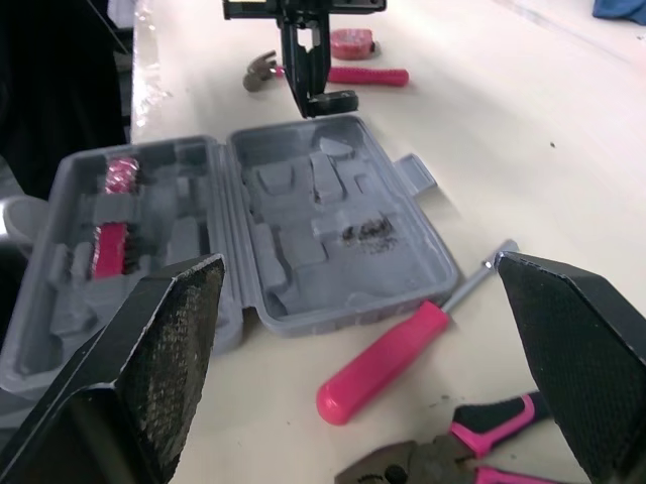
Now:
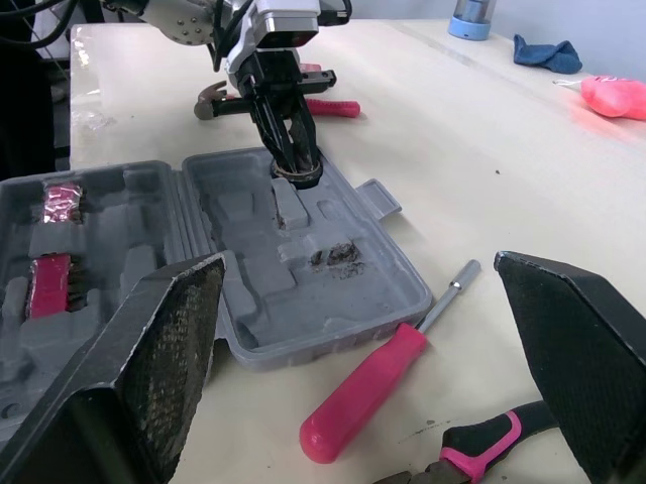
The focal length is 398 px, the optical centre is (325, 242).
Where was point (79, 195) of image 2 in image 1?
[135, 168]
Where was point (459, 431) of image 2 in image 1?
[470, 409]
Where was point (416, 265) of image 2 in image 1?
[449, 243]
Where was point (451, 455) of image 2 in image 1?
[459, 430]
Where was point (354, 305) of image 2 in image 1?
[381, 280]
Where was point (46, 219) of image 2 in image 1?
[108, 190]
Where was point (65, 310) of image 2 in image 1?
[121, 273]
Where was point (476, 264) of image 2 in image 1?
[513, 244]
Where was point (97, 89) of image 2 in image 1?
[156, 63]
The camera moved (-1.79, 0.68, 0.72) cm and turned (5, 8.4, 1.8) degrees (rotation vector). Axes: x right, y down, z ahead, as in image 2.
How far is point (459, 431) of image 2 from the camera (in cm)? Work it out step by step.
Match in image 1: (470, 409)
Lens distortion: small
Corrected for the turn = (470, 409) rotated by (-5, -8.4, -1.8) degrees = (417, 439)
Disparity in x = 417 − 459 = -42 px
Pixels from centre = 417 − 325 = 92 px
Depth = (focal length × move right − pixels from centre × move ahead) / disparity = (398 × (-1.79) − 92 × 0.72) / (-42) = (-712.42 − 66.24) / (-42) = -778.66 / (-42) = 18.5 cm
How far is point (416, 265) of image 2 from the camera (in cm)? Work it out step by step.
Match in image 1: (449, 243)
Lens distortion: small
Corrected for the turn = (449, 243) rotated by (-5, -8.4, -1.8) degrees = (388, 274)
Disparity in x = 388 − 416 = -28 px
Pixels from centre = 388 − 325 = 63 px
Depth = (focal length × move right − pixels from centre × move ahead) / disparity = (398 × (-1.79) − 63 × 0.72) / (-28) = (-712.42 − 45.36) / (-28) = -757.78 / (-28) = 27.1 cm
